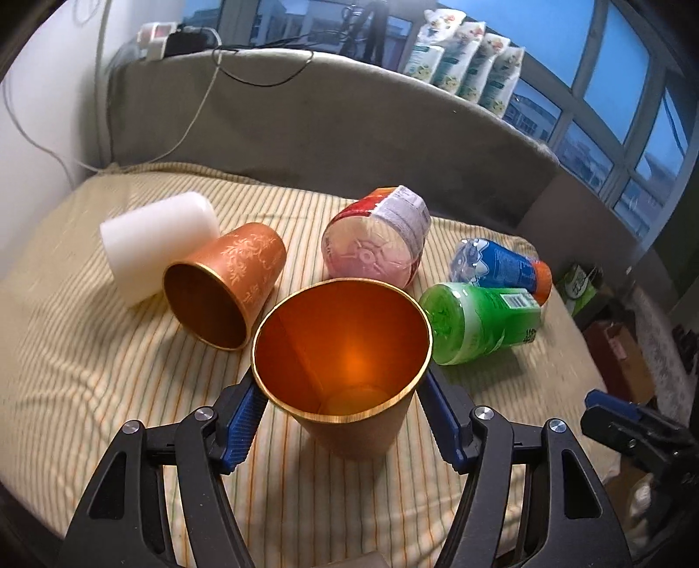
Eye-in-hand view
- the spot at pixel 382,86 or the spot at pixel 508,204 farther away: The spot at pixel 508,204
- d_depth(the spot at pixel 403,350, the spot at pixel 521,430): 6.0 centimeters
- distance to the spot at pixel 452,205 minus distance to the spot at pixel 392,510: 31.8 centimeters
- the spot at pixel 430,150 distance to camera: 37.3 centimeters
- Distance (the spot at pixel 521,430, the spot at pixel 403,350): 6.9 centimeters
